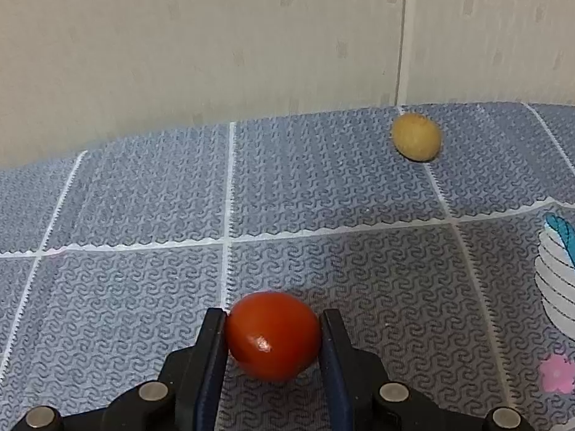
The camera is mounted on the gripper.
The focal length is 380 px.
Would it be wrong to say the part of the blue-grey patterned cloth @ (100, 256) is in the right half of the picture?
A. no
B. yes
B
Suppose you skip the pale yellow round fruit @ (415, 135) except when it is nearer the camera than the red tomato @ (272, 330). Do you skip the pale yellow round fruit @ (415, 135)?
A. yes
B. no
A
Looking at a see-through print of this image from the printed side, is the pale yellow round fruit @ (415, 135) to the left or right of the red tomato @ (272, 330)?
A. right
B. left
A
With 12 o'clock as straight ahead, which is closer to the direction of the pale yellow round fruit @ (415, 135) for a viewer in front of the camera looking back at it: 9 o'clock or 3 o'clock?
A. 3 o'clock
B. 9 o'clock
B
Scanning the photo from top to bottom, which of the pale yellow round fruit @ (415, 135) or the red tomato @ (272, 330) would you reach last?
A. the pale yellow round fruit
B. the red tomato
B
